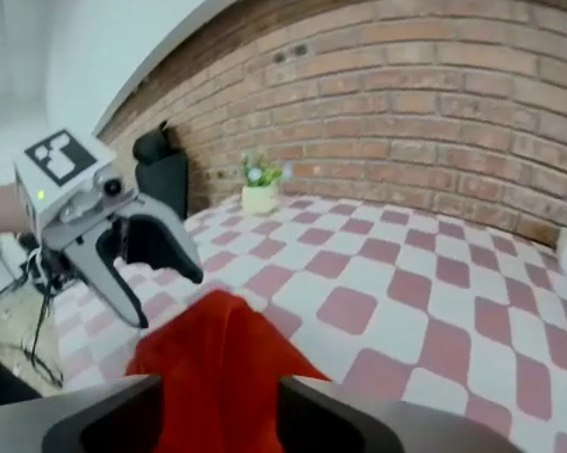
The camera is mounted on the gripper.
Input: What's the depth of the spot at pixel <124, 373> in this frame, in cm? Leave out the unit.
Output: 18.3
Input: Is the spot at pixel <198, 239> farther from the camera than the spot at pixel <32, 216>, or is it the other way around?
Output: spot at pixel <198, 239>
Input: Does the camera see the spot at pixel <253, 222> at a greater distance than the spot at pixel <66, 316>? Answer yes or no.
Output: yes
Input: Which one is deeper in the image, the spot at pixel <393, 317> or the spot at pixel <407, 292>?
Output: spot at pixel <407, 292>
